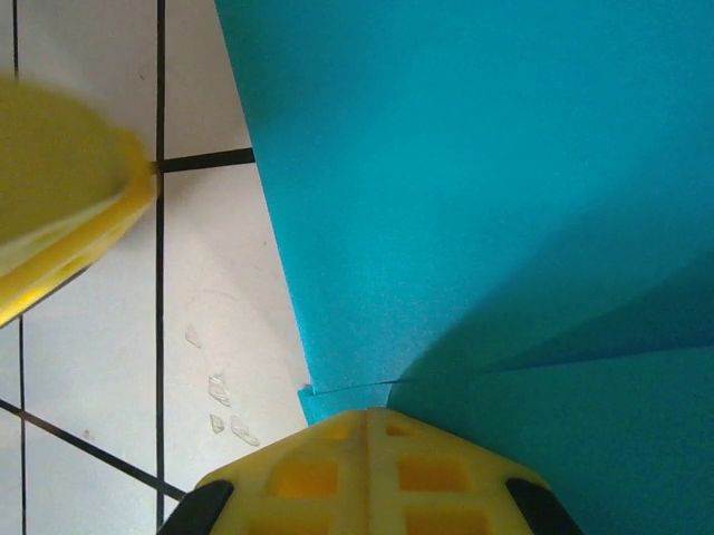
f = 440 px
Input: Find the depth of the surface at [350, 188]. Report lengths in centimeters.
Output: About 9.5 centimeters from the camera.
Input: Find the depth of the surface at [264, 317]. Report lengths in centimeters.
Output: About 11.3 centimeters from the camera.
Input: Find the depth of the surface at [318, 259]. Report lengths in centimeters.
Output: About 10.0 centimeters from the camera.
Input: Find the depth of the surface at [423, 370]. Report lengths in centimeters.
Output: About 8.8 centimeters from the camera.
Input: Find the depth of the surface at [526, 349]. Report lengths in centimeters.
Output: About 7.8 centimeters from the camera.
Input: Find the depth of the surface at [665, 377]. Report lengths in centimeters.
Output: About 6.6 centimeters from the camera.
